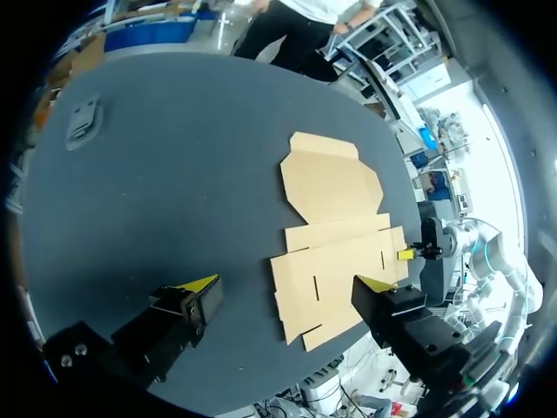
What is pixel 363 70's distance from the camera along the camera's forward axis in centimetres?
108.9

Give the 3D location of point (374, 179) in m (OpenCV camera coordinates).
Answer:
(0.245, -0.099, 0.462)

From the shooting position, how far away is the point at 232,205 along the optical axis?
245 millimetres

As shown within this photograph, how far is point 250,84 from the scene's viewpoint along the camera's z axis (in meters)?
0.310

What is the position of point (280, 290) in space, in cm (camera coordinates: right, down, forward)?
(-0.9, 10.9, 25.1)

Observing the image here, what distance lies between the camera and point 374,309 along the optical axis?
0.246ft

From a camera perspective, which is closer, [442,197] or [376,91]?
[376,91]

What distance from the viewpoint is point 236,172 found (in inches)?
10.17

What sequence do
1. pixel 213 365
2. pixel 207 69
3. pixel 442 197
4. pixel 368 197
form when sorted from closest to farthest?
pixel 213 365 < pixel 207 69 < pixel 368 197 < pixel 442 197

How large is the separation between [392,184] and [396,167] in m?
0.128

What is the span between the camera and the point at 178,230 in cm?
20.0

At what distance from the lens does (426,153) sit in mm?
3015

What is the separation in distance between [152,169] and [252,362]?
30.8 cm

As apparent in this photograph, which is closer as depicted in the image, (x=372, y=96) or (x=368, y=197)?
(x=368, y=197)

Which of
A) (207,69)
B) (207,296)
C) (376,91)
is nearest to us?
(207,296)

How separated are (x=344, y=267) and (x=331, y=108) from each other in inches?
16.42

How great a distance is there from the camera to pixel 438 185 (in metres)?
2.898

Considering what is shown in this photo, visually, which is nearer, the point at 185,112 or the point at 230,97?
the point at 185,112

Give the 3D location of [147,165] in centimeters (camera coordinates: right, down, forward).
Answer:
(-18.8, -6.7, 18.8)

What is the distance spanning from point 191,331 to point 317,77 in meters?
1.633

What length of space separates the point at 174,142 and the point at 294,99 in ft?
0.949

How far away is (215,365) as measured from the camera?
17.4cm

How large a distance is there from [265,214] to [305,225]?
0.237 ft
